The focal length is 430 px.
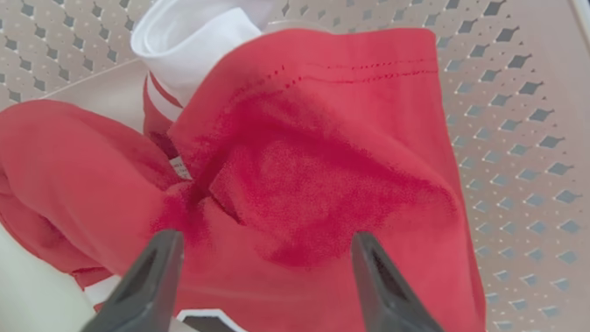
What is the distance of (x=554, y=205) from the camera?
0.653 ft

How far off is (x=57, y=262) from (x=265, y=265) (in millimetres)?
128

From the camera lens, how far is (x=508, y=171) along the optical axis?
217 millimetres

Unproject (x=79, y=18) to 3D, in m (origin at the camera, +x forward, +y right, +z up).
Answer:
(0.187, -0.094, 0.064)

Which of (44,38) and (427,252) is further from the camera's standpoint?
(44,38)

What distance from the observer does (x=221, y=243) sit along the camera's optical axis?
13.6 centimetres

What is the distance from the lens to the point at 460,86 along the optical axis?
0.731 ft

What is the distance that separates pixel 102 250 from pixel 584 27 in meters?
0.199

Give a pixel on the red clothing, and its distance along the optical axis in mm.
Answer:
(314,183), 136 mm

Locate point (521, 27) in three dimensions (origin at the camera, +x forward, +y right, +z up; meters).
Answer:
(0.193, 0.095, 0.057)

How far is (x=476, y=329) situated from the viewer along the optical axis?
0.151 meters

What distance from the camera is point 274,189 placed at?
137 millimetres

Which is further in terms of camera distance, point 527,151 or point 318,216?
point 527,151

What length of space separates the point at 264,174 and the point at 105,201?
55 millimetres

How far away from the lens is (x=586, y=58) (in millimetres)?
180

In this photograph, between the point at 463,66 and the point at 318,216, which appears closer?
the point at 318,216

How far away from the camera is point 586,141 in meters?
0.188

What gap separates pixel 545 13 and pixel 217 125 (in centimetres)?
14.1
